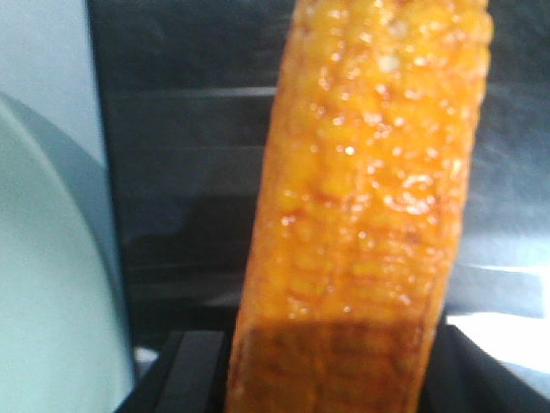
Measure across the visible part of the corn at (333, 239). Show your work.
Physical size ≈ 3.5 cm
Endpoints: (254, 226), (453, 260)
Size in the image = √((453 - 254)² + (260 - 226)²) = 202 px
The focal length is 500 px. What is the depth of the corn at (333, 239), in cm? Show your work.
Depth = focal length × physical size / size in the image = 500 × 3.5 / 202 = 8.7 cm
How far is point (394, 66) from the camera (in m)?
0.080
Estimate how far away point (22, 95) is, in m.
0.147
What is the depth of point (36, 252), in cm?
16.5
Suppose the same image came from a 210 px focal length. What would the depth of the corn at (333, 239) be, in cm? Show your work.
Depth = focal length × physical size / size in the image = 210 × 3.5 / 202 = 3.6 cm
